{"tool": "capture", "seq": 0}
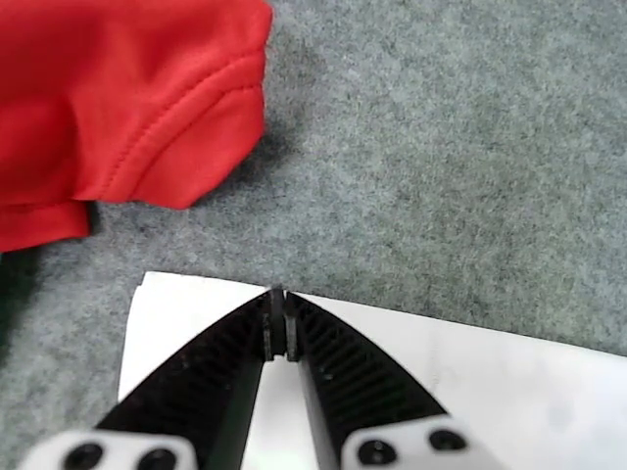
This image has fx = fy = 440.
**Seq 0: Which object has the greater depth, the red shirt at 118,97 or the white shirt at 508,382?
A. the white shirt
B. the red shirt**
A.

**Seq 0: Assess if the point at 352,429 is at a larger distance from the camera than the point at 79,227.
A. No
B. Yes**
A.

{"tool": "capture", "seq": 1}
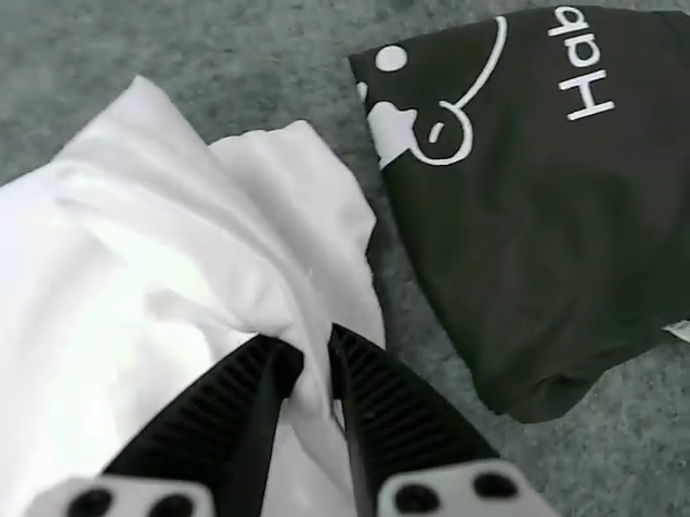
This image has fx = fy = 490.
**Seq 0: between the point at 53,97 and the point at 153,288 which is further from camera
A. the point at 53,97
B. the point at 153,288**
B.

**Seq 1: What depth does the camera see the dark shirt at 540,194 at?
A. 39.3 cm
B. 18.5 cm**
B.

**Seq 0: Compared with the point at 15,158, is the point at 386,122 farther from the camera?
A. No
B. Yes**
B.

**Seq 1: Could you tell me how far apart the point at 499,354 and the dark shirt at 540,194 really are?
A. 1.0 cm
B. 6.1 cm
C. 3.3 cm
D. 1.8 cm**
B.

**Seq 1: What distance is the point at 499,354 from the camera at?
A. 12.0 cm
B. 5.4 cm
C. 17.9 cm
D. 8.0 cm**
C.

